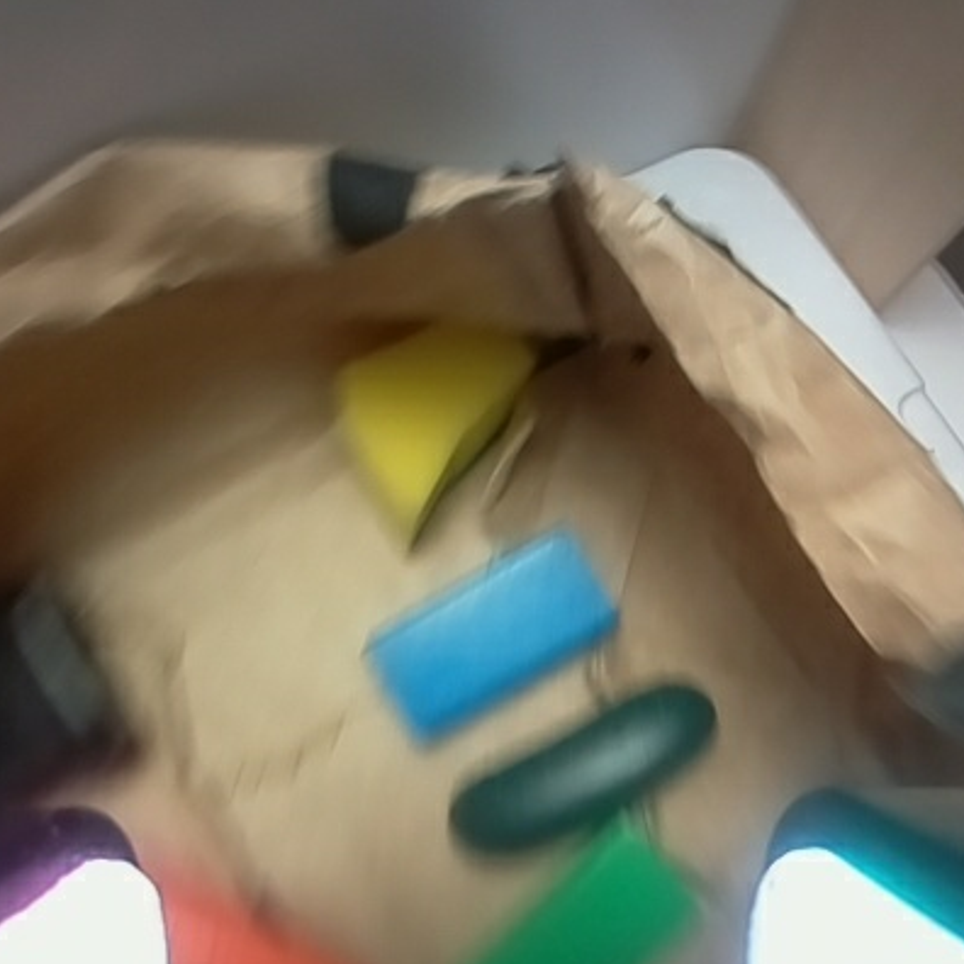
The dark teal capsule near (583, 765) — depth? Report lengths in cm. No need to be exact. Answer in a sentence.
The distance from the camera to the dark teal capsule near (583, 765) is 18 cm.
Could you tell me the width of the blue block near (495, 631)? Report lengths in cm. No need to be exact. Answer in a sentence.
The physical width of the blue block near (495, 631) comes out to 3 cm.
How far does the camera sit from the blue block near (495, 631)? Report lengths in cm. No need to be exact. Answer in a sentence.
The blue block near (495, 631) appears at a camera distance of 20 cm.
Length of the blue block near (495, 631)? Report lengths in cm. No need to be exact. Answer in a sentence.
Tip to tip, the blue block near (495, 631) measures about 6 cm.
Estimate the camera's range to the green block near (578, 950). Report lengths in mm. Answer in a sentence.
The depth of the green block near (578, 950) is 178 mm.
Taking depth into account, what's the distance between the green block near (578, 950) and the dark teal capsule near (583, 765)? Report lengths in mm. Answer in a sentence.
From the green block near (578, 950) to the dark teal capsule near (583, 765) it is 41 mm.
